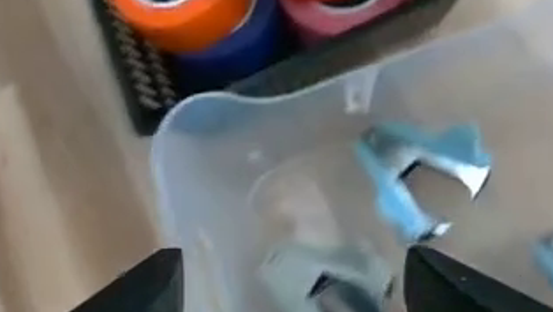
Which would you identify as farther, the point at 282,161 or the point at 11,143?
the point at 11,143

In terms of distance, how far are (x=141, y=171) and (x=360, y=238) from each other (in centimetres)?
11.2

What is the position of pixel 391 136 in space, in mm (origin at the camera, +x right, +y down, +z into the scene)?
(49, -8, 248)

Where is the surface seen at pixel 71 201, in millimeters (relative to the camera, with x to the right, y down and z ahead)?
(-105, 23, 287)

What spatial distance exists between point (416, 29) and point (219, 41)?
0.088 metres

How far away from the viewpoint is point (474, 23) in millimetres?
270

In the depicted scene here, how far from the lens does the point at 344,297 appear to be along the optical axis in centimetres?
22.2

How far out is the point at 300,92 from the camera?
22.7 cm

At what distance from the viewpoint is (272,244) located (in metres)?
0.259

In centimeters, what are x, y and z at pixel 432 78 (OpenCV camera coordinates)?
(7.1, -3.5, 26.5)

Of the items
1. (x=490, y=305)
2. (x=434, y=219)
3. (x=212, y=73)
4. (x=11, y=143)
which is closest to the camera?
(x=490, y=305)

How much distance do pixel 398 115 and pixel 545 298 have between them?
9.7 cm

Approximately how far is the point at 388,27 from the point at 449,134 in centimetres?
4.9

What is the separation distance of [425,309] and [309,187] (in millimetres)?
166

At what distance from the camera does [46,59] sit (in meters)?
0.315

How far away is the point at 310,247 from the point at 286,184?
1.38 inches

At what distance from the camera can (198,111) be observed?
207 millimetres

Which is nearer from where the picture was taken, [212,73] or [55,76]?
[212,73]

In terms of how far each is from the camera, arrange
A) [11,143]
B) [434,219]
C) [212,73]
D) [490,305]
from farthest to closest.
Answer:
[11,143] > [212,73] > [434,219] > [490,305]

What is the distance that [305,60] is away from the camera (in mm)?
225

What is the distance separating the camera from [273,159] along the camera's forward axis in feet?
0.879

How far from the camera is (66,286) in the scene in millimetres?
274

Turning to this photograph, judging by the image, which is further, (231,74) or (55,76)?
(55,76)
